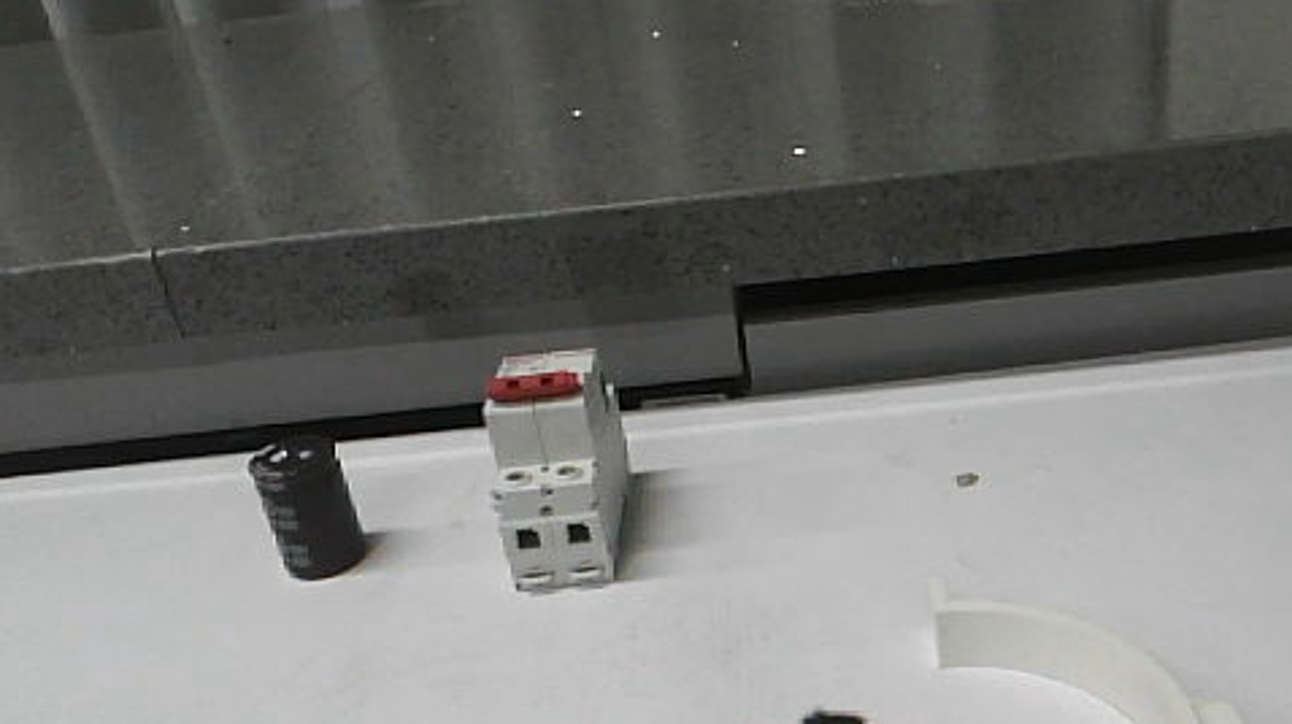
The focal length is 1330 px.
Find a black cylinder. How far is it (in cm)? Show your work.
Pixel: (295, 474)
Edge pixels: (286, 442), (329, 573)
Size in pixels = sqrt((329 - 286)^2 + (573 - 442)^2) = 138 px
Actual size ≈ 5.1 cm
Depth = focal length * actual size / size in pixels = 1330 * 5.1 / 138 = 49.2 cm
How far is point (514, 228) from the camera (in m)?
0.527
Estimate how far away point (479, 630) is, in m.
0.457
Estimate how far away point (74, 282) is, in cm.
53.6
